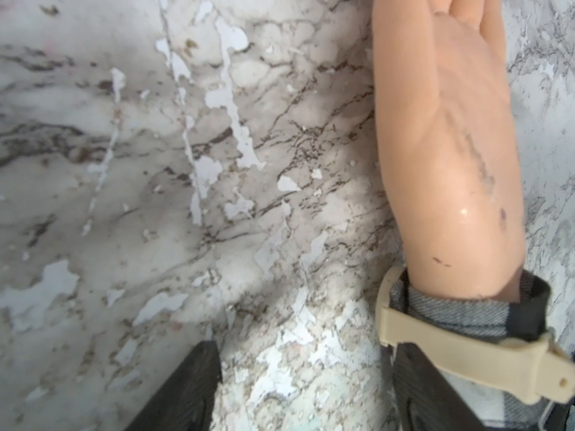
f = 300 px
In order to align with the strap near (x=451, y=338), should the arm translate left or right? right
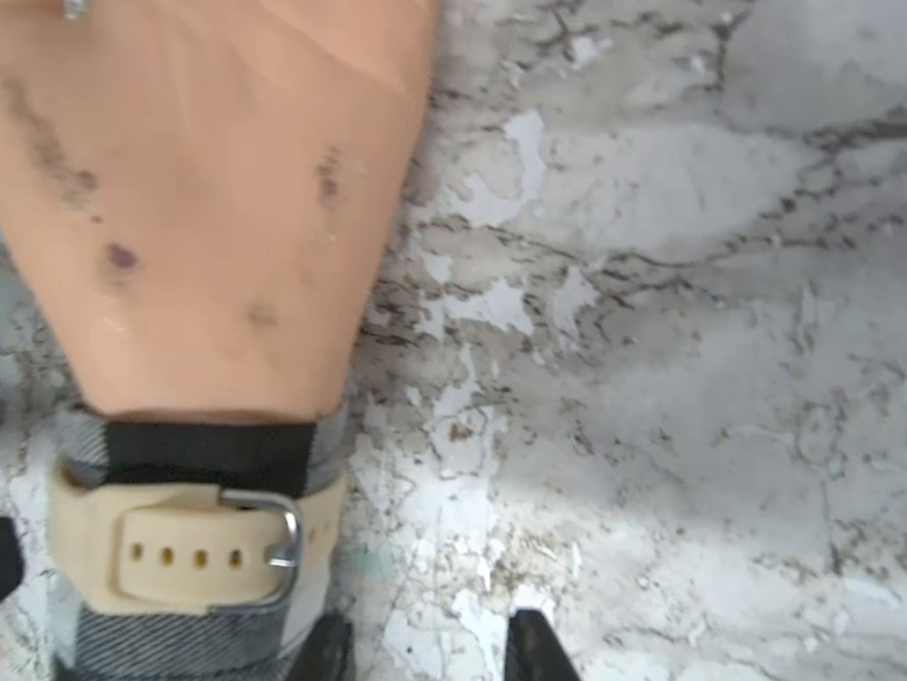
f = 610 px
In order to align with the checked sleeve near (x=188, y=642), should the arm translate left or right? left
